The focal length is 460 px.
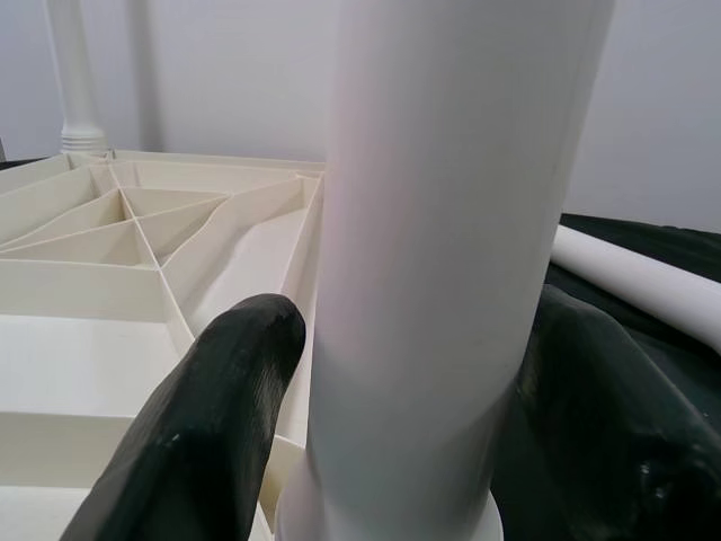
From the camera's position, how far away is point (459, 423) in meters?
0.072

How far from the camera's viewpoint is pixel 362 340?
7.1 centimetres

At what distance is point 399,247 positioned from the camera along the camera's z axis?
0.215ft

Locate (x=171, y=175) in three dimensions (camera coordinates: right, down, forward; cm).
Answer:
(-16.1, -7.8, 38.7)

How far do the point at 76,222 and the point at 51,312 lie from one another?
0.074 m

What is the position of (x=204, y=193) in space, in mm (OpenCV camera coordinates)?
(-118, -55, 345)

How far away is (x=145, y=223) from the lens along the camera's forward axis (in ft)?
0.955

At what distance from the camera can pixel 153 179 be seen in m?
0.387

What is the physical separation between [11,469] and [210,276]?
16.3 centimetres

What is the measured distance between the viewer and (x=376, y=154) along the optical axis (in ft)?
0.211

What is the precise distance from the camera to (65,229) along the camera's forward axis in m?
0.285

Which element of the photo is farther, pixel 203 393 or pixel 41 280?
pixel 41 280

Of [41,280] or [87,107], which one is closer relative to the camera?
[41,280]

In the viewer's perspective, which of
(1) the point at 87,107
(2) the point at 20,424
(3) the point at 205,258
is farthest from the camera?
(1) the point at 87,107

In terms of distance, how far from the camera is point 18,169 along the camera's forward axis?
1.149 feet

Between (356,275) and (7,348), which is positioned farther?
(7,348)

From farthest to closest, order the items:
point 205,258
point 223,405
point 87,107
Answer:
point 87,107 > point 205,258 > point 223,405

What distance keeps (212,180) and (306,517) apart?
1.146 feet

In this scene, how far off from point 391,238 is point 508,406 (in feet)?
0.121

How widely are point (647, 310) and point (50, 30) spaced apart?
1.670 feet

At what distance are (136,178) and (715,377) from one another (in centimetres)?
42.6

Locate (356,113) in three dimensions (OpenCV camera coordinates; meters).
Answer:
(-0.001, -0.022, 0.065)

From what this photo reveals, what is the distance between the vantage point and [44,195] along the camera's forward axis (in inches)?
13.21
